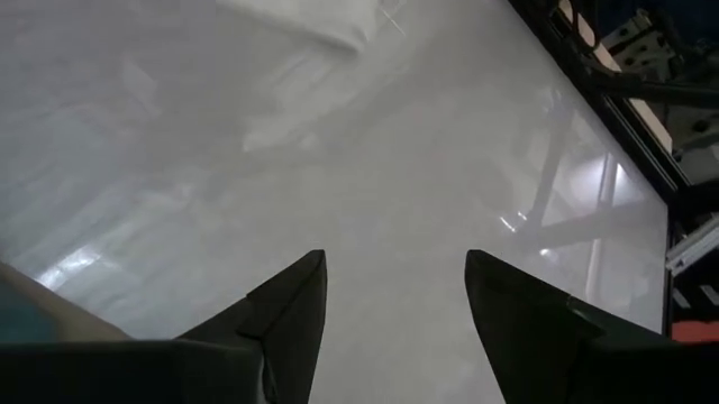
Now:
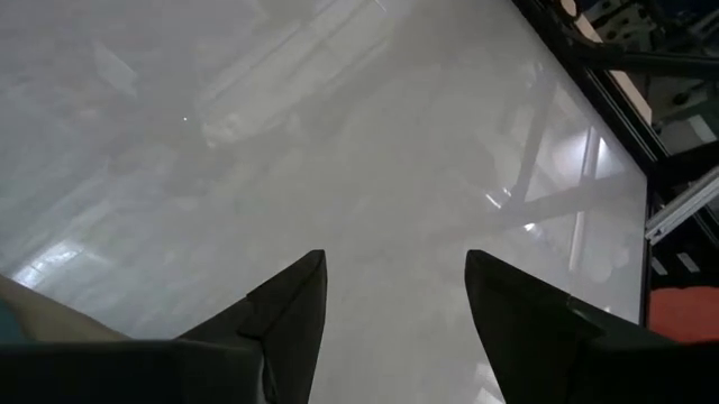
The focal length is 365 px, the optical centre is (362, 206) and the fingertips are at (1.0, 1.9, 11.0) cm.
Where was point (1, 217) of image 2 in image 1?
[29, 222]
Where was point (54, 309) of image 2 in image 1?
[80, 314]
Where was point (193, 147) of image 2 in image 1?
[210, 160]
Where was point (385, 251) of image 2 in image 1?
[397, 269]
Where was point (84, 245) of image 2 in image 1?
[102, 252]
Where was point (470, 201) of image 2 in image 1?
[484, 223]
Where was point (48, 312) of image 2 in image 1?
[75, 317]
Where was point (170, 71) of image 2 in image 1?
[192, 88]
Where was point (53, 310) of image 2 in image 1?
[78, 315]
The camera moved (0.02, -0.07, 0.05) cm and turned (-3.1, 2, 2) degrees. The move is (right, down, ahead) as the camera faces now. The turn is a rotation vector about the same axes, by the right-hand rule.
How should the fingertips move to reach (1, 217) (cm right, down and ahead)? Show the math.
Same point in image 1: (29, 222)
Lens distortion: small
With the camera's turn undone = (29, 222) rotated by (3.1, -2, -2) degrees = (6, 215)
Disparity in x = 6 - 1 = 5 px, too small to triangulate
Depth by eye ≈ 14.6 cm
Right of the camera ≈ -14.6 cm
Down from the camera ≈ 0.4 cm
Offset = (right, down, depth) - fingertips = (-14.6, 0.4, 14.6) - (1.0, 1.9, 11.0) = (-15.6, -1.5, 3.6) cm
Between the fingers? no
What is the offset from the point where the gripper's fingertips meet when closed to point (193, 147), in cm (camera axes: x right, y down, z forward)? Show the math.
Same point in image 1: (210, 160)
Lens distortion: small
With the camera's turn undone = (210, 160) rotated by (3.1, -2, -2) degrees = (192, 145)
Disparity in y = 145 - 147 = -2 px, too small to triangulate
Depth by eye ≈ 19.6 cm
Right of the camera = (x - centre x) * depth / focal length = (193 - 362) * 19.6 / 365 = -9.1 cm
Down from the camera = (y - centre y) * depth / focal length = (147 - 206) * 19.6 / 365 = -3.2 cm
Offset = (right, down, depth) - fingertips = (-9.1, -3.2, 19.6) - (1.0, 1.9, 11.0) = (-10.1, -5.1, 8.6) cm
Between the fingers? no
